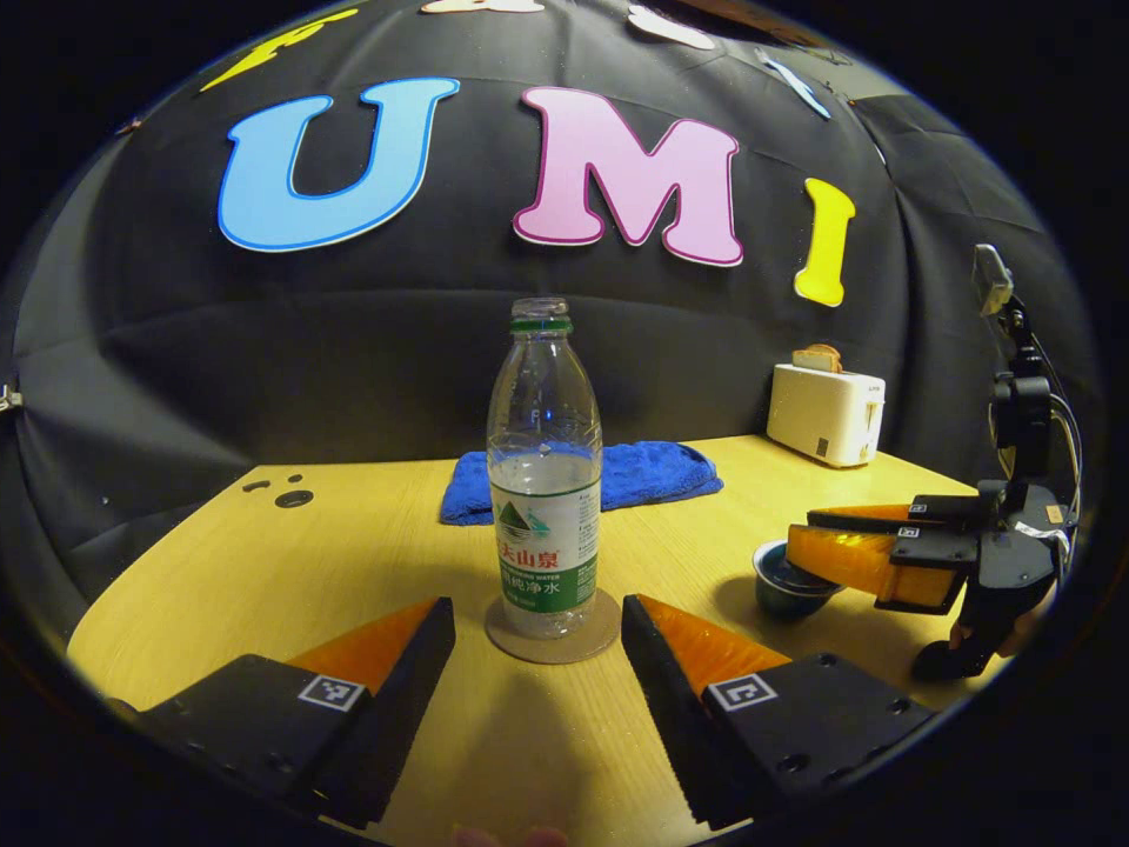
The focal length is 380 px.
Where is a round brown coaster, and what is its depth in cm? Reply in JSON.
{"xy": [556, 651], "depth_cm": 20.5}
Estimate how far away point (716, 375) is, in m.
0.53
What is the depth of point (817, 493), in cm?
39.5
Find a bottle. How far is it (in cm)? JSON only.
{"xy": [541, 419], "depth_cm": 16.9}
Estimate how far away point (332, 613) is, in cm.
23.3
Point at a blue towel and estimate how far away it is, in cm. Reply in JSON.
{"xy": [655, 472], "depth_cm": 44.9}
